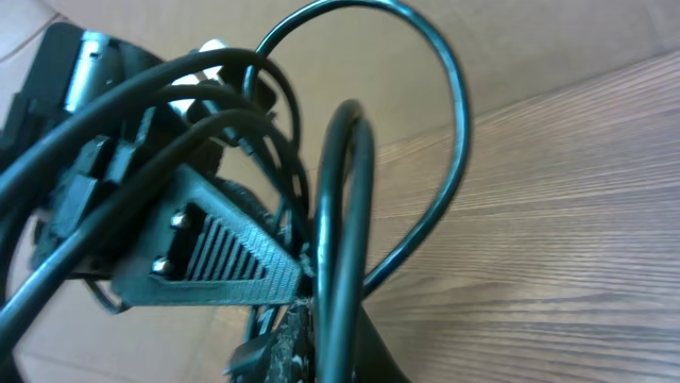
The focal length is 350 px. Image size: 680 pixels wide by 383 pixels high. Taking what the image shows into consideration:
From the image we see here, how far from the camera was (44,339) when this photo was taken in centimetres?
76.2

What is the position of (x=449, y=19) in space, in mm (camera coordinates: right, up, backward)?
(136, 204, -411)

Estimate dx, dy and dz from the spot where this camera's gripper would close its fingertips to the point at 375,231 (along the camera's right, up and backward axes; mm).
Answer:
(63, -32, -466)

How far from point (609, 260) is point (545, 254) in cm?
5.2

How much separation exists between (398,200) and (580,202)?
10.30 inches

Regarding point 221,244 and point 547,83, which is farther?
point 547,83

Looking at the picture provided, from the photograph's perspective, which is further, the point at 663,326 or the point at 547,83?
the point at 547,83

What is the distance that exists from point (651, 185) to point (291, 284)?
0.34 m

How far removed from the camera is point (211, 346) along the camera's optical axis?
796 millimetres

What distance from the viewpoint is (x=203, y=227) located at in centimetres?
15.0

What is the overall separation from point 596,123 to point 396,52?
0.26 m

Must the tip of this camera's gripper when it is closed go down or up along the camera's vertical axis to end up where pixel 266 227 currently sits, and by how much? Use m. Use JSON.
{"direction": "up", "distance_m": 0.019}

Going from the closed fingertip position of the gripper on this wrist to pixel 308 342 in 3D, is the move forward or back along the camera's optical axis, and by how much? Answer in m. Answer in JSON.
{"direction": "back", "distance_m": 0.026}

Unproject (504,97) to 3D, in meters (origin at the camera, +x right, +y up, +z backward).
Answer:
(0.232, 0.128, -0.476)

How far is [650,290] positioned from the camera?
0.858 ft

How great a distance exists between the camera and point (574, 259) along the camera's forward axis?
1.028 feet

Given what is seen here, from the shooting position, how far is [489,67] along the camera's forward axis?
445 millimetres

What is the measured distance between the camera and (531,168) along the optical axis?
0.40 metres

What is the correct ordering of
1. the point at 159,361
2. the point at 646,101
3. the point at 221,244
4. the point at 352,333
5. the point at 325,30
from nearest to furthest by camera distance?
the point at 352,333, the point at 221,244, the point at 646,101, the point at 325,30, the point at 159,361

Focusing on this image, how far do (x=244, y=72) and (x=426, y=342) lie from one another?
1.120 feet

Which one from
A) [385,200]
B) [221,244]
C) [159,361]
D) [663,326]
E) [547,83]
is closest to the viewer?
[221,244]

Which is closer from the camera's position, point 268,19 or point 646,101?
point 646,101

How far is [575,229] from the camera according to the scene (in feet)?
1.07

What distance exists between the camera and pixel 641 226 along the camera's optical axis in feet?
0.94

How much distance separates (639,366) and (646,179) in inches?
6.29

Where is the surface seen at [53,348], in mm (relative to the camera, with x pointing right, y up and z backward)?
(-637, -356, -768)

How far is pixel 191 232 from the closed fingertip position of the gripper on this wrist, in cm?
8.7
